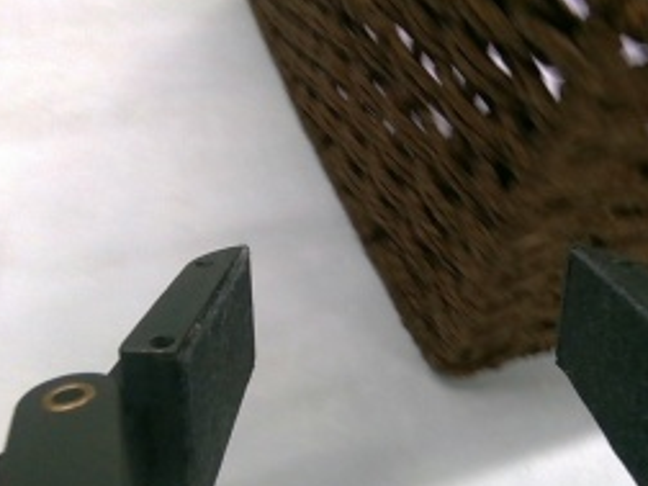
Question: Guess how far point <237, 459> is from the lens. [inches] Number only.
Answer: 5.9

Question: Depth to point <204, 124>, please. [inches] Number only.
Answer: 9.4

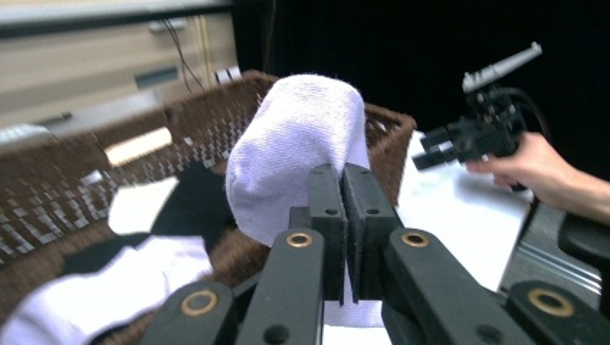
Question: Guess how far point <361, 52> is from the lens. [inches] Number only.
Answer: 56.4

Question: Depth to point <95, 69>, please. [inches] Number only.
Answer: 51.7

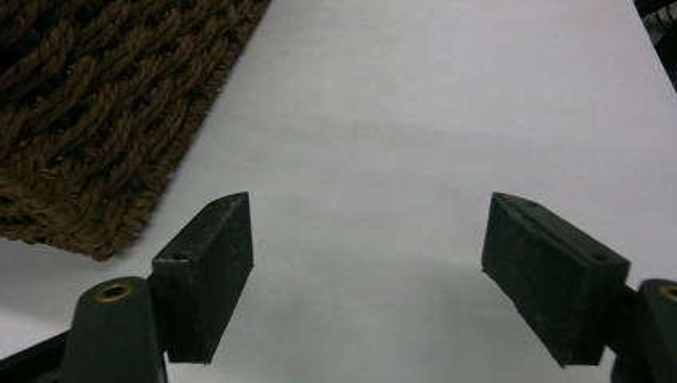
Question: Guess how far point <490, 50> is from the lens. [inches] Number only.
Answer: 7.5

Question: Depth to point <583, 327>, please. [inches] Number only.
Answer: 2.5

